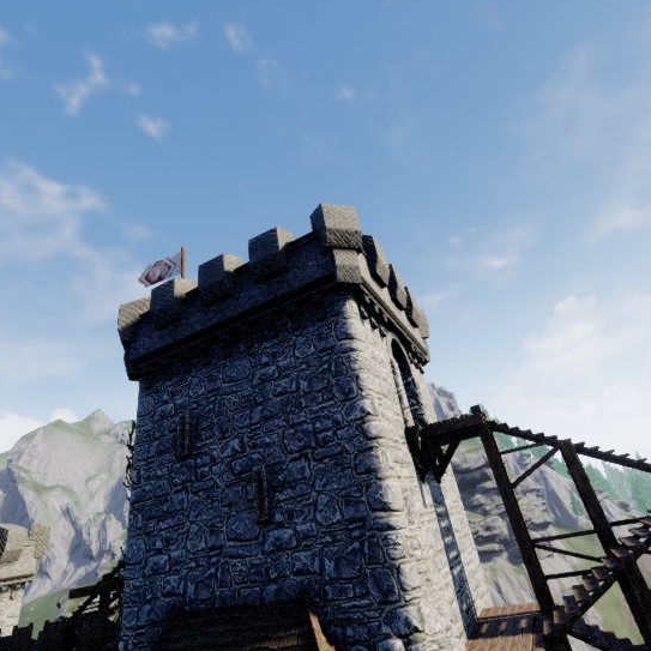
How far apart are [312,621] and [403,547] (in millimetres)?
2796

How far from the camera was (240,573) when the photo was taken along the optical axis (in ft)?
37.1

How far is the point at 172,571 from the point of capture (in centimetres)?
1239

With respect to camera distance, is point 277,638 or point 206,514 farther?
point 206,514

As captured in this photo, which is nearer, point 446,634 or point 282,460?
point 446,634

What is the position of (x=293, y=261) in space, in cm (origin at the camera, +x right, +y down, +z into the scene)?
(-117, -231, 1393)

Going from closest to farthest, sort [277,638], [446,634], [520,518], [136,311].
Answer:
1. [446,634]
2. [277,638]
3. [520,518]
4. [136,311]

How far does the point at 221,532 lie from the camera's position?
39.5ft

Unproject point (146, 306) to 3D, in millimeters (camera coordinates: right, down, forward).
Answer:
(-8021, -856, 17426)

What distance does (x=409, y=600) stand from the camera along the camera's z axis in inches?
363

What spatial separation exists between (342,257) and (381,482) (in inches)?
278

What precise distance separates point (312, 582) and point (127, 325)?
12.4 meters

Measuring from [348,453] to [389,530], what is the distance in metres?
2.15

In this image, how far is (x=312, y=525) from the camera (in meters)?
10.8

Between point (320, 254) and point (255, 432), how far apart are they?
20.9 ft

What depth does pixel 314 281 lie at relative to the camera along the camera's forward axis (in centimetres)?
1310

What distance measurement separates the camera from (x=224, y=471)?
12.8 metres

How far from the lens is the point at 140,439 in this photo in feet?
49.4

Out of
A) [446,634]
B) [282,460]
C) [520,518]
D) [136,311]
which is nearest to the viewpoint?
[446,634]

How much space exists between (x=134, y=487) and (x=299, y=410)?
7.16m

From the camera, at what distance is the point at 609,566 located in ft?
32.0

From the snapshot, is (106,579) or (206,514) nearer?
(206,514)

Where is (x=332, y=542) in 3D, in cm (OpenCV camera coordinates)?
(20, 575, 1040)
